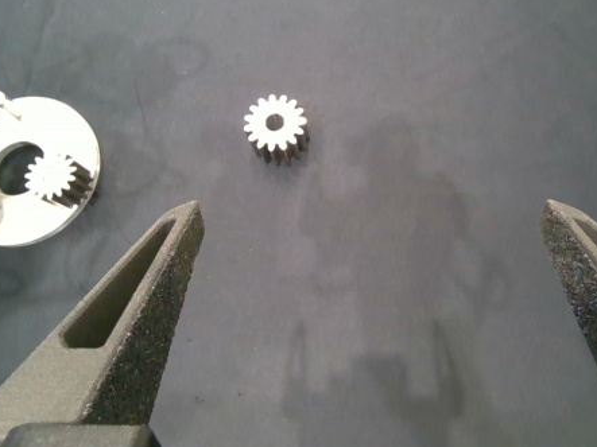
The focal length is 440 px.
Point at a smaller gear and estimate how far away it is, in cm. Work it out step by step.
Location: (59, 179)
Edges: (44, 200), (72, 160)
Size in the image = sqrt((72 - 44)**2 + (200 - 160)**2) = 49 px
Actual size ~ 3.8 cm
Depth = focal length * actual size / size in the image = 440 * 3.8 / 49 = 34.1 cm
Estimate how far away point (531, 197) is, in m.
0.36
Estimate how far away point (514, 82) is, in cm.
38.7
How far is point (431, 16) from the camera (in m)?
0.41
